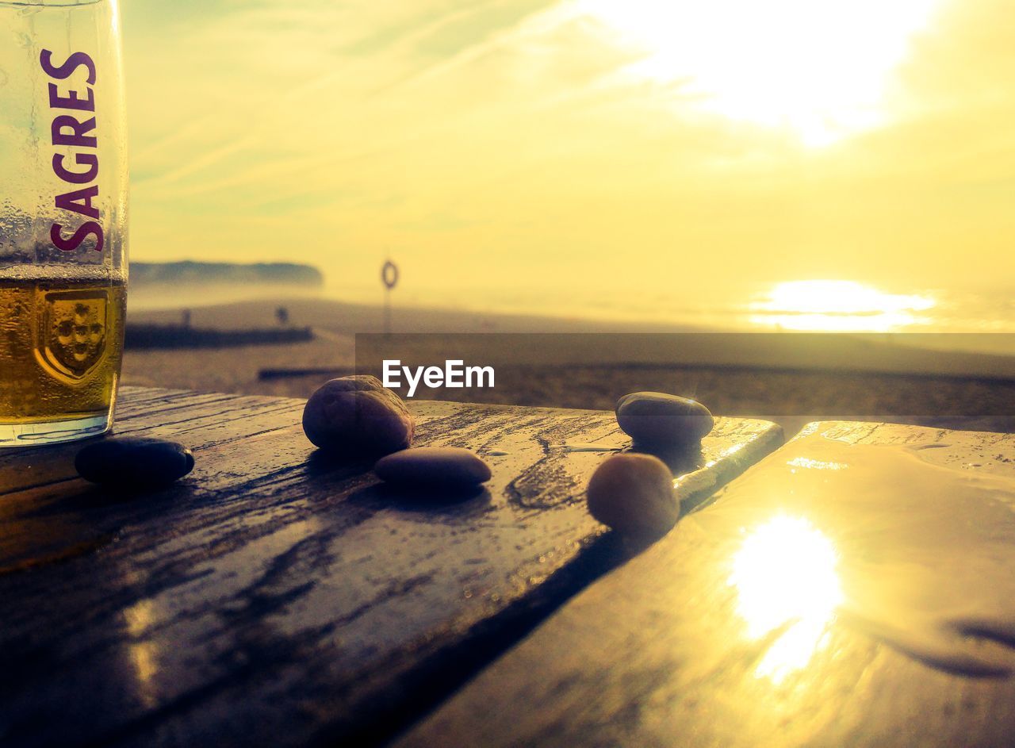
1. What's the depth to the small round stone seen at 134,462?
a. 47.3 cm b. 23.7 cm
a
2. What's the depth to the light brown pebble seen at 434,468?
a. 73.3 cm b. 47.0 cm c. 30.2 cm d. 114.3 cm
b
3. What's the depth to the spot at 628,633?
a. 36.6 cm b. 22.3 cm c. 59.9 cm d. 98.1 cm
a
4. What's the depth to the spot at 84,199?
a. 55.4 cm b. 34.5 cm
a
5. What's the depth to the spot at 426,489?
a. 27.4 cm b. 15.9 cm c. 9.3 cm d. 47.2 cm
d
